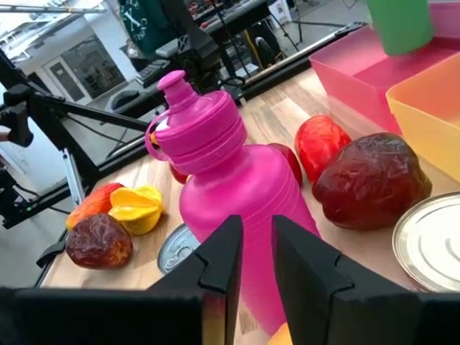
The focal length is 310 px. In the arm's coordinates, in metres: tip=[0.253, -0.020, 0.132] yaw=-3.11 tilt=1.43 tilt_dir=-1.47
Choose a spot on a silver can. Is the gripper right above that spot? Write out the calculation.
Silver can: pixel (443, 226)
Spot straight below the gripper: below the image
Gap right in the image: about 0.090 m
Gap up in the image: about 0.074 m
Image right, in the arm's axes = (cos(yaw), sin(yaw)) = (cos(-3.11), sin(-3.11)) = (-1.000, -0.032)
Image up, in the arm's axes = (-sin(yaw), cos(yaw)) = (0.032, -1.000)
Move = gap right * image right + gap up * image up = 0.090 * (-1.000, -0.032) + 0.074 * (0.032, -1.000) = (-0.088, -0.077) m
New position = tip + move = (0.253, -0.020) + (-0.088, -0.077) = (0.165, -0.097) m
Length of the move = sqrt((-0.088)^2 + (-0.077)^2) = 0.117 m
Lined up (within 0.02 m)? 0.117 >= 0.02, so no
